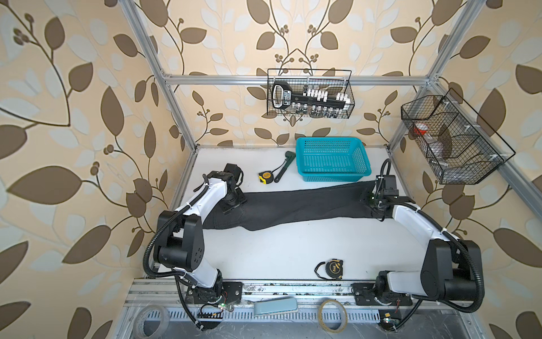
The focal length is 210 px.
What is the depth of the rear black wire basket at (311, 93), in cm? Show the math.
Actual size ~ 21.4 cm
Edge pixels: (311, 69), (311, 117)
Apparent size = 117 - 69 = 48 px
Depth = focal length * actual size / apparent size = 210 * 21.4 / 48 = 93.6 cm
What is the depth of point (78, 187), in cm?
57.0
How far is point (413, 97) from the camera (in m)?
1.006
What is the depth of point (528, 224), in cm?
58.2
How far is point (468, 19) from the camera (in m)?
0.744
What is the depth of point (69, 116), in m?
0.544
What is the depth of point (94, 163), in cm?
61.4
